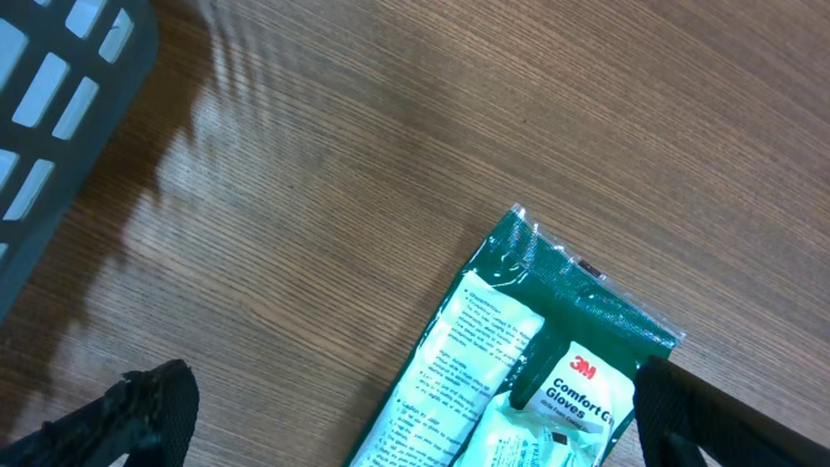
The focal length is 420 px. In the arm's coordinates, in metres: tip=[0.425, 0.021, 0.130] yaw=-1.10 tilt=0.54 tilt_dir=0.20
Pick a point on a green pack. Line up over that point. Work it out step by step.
Green pack: at (545, 352)
Where the gripper would land: (375, 309)
Offset right in the picture ≈ 0.094 m
Offset up in the picture ≈ -0.023 m
Picture right, in the arm's axes = (cos(yaw), sin(yaw)) = (cos(-1.10), sin(-1.10)) = (0.454, -0.891)
Picture up, in the arm's axes = (-sin(yaw), cos(yaw)) = (0.891, 0.454)
Move = offset right * picture right + offset up * picture up = 0.094 * (0.454, -0.891) + (-0.023) * (0.891, 0.454) = (0.022, -0.094) m
Goal = tip + move = (0.425, 0.021) + (0.022, -0.094) = (0.447, -0.073) m
Distance to move = sqrt(0.022^2 + (-0.094)^2) = 0.097 m
Lined up already (within 0.02 m)? 0.097 >= 0.02, so no
